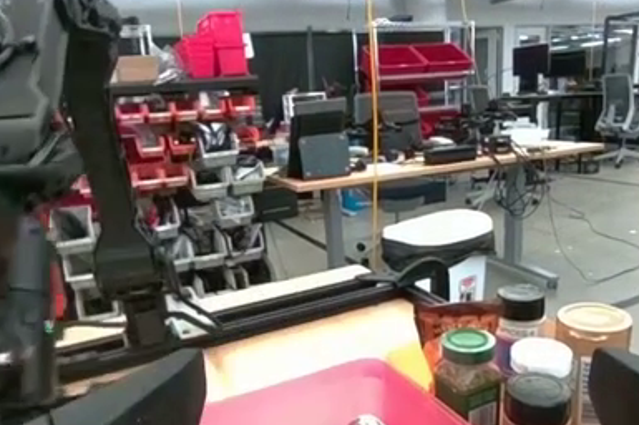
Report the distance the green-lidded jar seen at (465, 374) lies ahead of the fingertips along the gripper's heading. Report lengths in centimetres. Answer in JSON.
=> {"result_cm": 27.7}
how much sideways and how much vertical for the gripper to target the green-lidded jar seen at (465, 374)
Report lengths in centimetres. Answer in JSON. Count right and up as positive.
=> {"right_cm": 8.5, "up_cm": -16.6}
